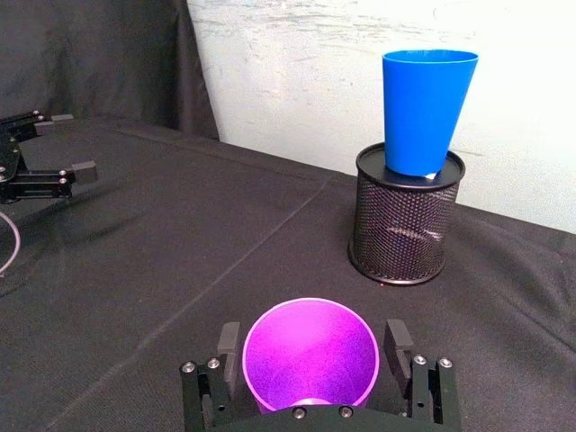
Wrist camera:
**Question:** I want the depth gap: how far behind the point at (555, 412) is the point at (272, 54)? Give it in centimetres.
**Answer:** 57.4 cm

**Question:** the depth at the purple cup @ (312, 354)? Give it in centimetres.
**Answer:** 17.6 cm

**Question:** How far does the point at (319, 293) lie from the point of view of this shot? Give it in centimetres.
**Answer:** 30.1 cm

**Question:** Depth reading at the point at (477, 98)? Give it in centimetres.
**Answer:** 57.7 cm

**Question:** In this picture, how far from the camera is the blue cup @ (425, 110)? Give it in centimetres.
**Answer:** 23.4 cm

